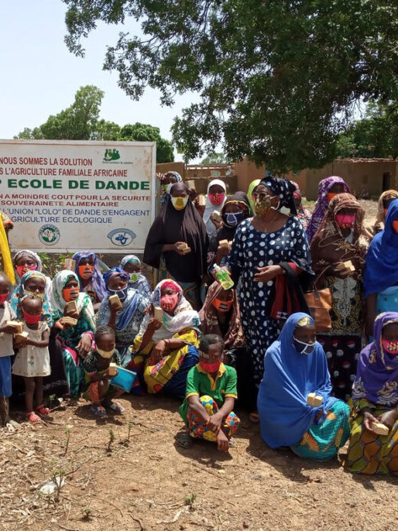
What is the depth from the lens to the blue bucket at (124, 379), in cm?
553.5
